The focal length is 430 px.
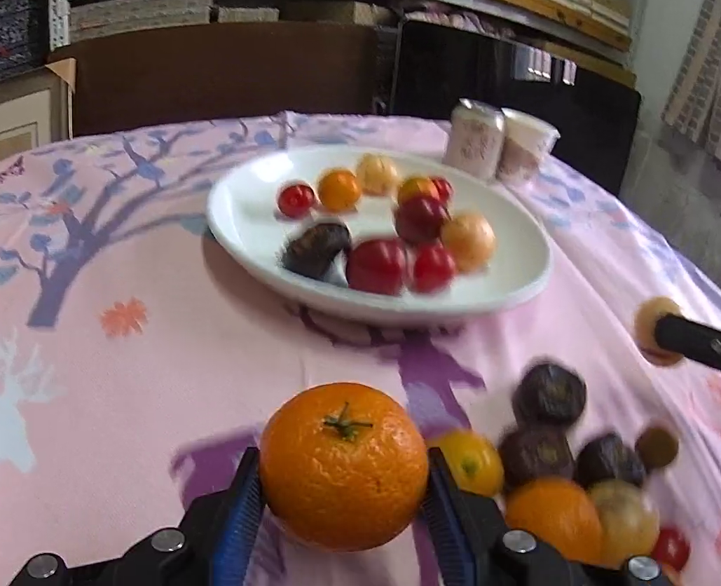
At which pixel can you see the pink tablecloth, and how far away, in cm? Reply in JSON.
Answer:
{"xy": [67, 382], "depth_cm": 18.6}

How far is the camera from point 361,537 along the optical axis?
0.091 metres

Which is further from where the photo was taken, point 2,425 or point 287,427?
point 2,425

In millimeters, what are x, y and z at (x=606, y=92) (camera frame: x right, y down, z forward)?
(859, -736, 1223)

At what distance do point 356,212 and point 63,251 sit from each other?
0.243 m

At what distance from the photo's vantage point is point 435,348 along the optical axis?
0.247 metres

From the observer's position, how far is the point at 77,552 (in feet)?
0.392

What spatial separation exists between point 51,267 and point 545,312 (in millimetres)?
368

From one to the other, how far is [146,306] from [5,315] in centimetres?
10.7

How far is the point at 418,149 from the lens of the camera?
0.552 metres

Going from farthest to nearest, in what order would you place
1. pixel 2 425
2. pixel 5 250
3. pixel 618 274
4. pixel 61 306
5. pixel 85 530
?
pixel 618 274 > pixel 5 250 > pixel 61 306 > pixel 2 425 > pixel 85 530

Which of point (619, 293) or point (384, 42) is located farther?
point (384, 42)

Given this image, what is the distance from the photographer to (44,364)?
0.192m

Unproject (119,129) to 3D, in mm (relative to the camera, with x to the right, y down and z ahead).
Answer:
(-623, -456, 958)

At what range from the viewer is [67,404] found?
0.576 ft

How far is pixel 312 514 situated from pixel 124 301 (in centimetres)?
20.9

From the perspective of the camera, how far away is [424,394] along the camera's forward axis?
0.713 feet

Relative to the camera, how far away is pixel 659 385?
24.5cm
